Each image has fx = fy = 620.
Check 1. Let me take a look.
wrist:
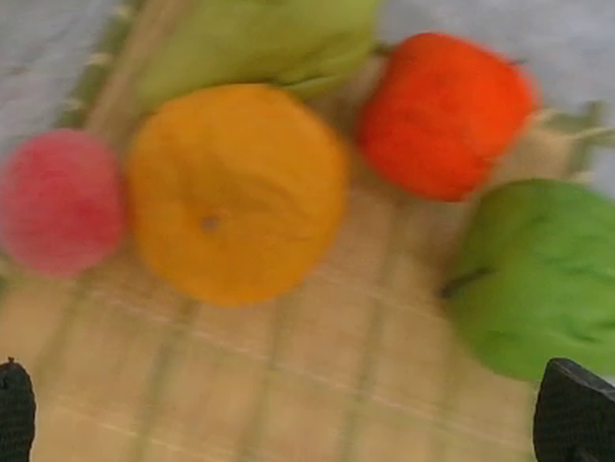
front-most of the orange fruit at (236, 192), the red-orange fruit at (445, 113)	the orange fruit
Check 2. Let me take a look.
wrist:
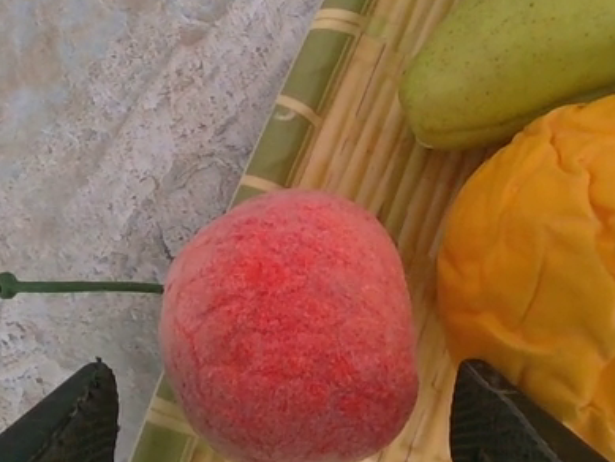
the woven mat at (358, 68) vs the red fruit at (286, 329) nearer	the red fruit
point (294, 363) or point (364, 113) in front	point (294, 363)
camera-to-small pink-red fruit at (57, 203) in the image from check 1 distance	16.1 cm
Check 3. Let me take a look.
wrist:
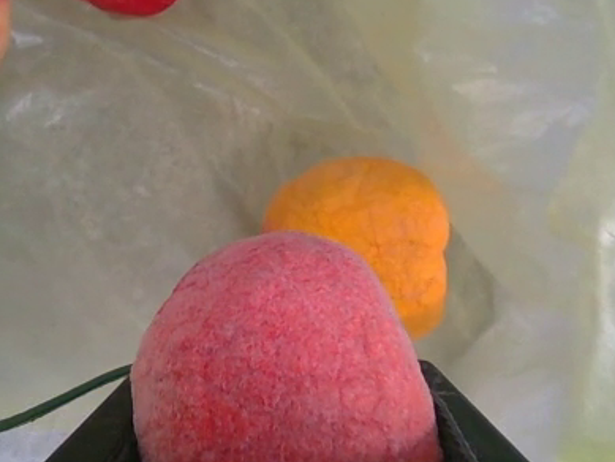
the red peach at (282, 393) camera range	7.4 cm
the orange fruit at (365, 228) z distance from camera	19.3 cm
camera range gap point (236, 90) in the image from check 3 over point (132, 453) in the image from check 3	17.3 cm
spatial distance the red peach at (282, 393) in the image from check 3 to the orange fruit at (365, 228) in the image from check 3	12.3 cm
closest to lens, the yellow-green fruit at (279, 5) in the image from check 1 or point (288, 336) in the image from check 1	the yellow-green fruit at (279, 5) in the image from check 1
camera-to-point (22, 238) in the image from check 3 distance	19.7 cm
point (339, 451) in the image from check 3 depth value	7.3 cm
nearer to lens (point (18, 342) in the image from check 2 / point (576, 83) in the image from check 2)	point (576, 83) in the image from check 2
